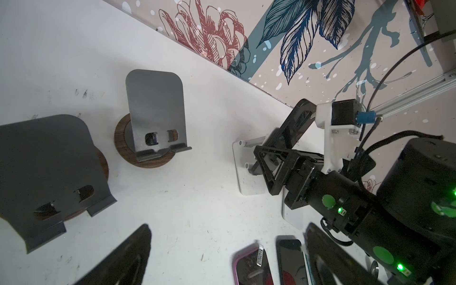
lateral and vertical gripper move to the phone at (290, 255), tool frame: Right by 12.8cm; down by 25.3cm.
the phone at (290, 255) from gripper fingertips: 31.0cm.
